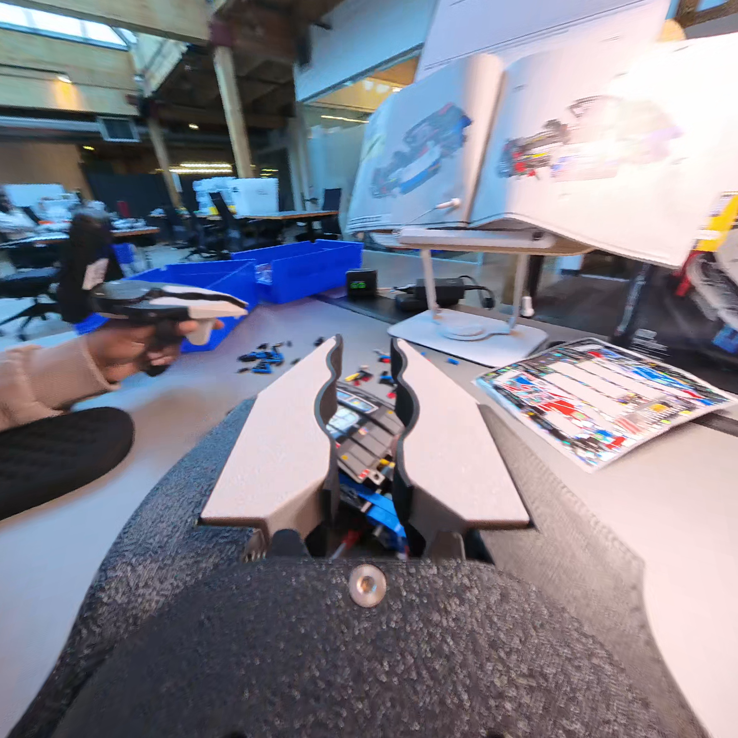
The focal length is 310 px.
Prompt: How far away from the viewer does point (471,394) sit?
A: 0.6 metres B: 1.2 metres C: 0.4 metres D: 0.8 metres
Response: C

Prompt: Could you figure out which of the car seen at (365,435) and point (554,260) is farther away?
A: point (554,260) B: the car seen at (365,435)
Response: A

Prompt: Compared to point (632,391), how much farther from the lens is point (170,58)?
A: 7.9 metres B: 4.6 metres
Response: B

Prompt: Looking at this photo, is point (458,486) or point (212,40) farther from where the picture was taken?
A: point (212,40) B: point (458,486)
Response: A

Prompt: How far does point (332,70) lie from the point of view of this shot?
A: 2.1 metres B: 4.6 metres
Response: B

Prompt: How far is the car seen at (365,435) to point (554,260)?
A: 2.9 metres B: 4.5 metres
Response: B

